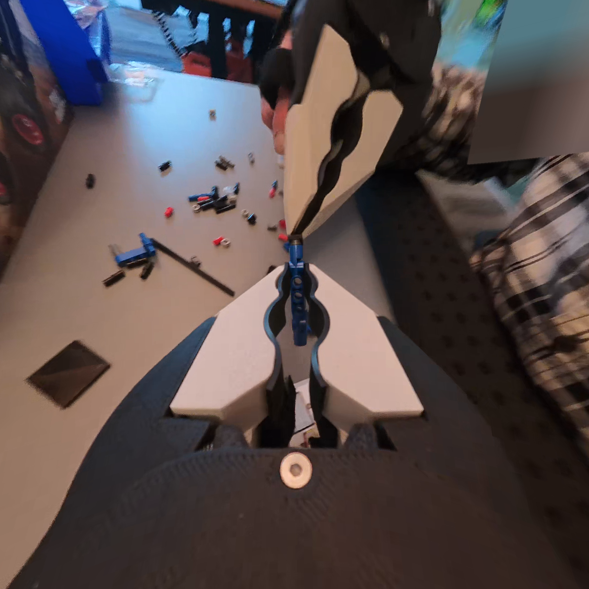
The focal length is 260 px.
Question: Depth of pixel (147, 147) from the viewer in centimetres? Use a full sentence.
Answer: The distance from the camera to pixel (147, 147) comes out to 31 cm.

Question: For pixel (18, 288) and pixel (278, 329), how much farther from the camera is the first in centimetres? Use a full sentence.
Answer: Along the depth axis, pixel (18, 288) lies beyond pixel (278, 329) by 8 cm.

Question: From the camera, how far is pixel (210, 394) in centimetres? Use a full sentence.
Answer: The distance from the camera to pixel (210, 394) is 7 cm.

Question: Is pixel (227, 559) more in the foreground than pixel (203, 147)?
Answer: yes

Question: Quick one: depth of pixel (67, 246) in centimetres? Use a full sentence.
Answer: The distance from the camera to pixel (67, 246) is 22 cm.

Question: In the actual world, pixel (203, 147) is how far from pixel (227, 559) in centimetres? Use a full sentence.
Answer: The vector from pixel (203, 147) to pixel (227, 559) has a length of 38 cm.

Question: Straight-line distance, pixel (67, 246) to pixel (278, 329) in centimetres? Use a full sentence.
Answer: Pixel (67, 246) and pixel (278, 329) are 22 cm apart.

